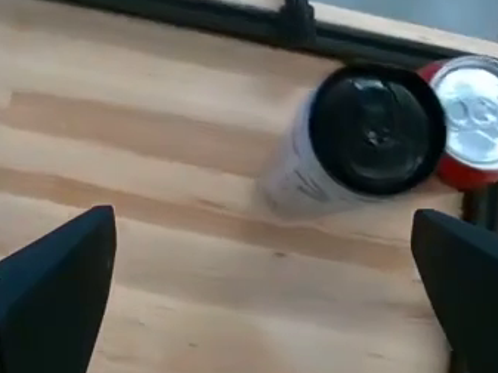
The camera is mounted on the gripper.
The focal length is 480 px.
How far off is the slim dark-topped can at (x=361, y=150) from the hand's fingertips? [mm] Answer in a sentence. The gap from the gripper tips to the slim dark-topped can at (x=361, y=150) is around 82 mm.
